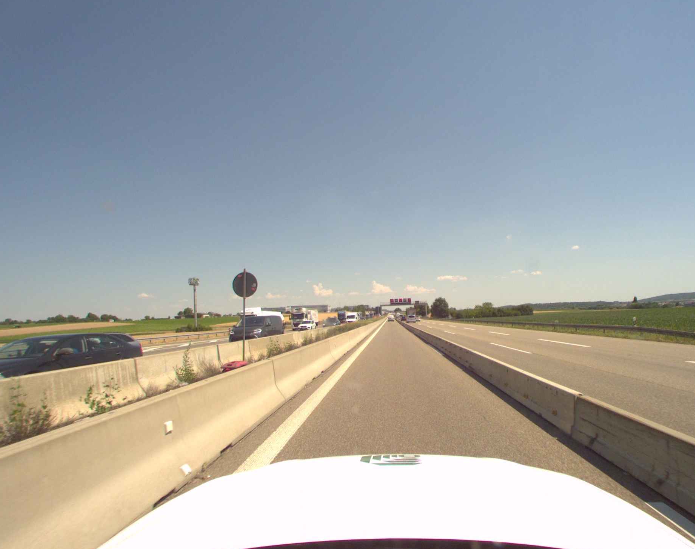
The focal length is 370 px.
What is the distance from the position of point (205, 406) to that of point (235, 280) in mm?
7540

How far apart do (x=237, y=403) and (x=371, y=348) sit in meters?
12.8

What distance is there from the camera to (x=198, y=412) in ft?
13.2

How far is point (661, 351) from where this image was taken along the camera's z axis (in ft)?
42.6

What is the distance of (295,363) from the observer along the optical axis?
320 inches

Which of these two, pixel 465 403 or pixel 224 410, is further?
pixel 465 403

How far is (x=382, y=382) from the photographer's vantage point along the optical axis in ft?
27.3

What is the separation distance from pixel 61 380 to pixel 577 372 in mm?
10819

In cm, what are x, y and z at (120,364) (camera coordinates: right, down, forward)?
(-429, 172, 737)

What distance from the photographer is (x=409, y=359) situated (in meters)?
12.7

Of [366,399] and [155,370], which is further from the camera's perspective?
[155,370]

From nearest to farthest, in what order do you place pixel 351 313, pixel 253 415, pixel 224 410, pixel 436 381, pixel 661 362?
pixel 224 410
pixel 253 415
pixel 436 381
pixel 661 362
pixel 351 313

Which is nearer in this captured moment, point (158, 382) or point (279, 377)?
point (279, 377)

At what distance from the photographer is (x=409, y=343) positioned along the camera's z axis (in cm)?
2072

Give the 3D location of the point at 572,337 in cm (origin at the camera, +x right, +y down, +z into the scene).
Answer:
(1509, 406, 2286)

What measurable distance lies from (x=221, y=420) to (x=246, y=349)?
9.38 m

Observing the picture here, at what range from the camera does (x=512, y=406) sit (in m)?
5.62

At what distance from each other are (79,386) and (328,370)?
18.5 ft

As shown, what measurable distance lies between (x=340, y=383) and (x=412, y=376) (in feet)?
6.44

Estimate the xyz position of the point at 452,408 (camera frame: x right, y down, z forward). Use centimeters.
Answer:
(176, 219, 577)

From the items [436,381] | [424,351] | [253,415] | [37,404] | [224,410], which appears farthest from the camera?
[424,351]

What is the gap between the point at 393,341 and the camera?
22.3 m

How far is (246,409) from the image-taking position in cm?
518
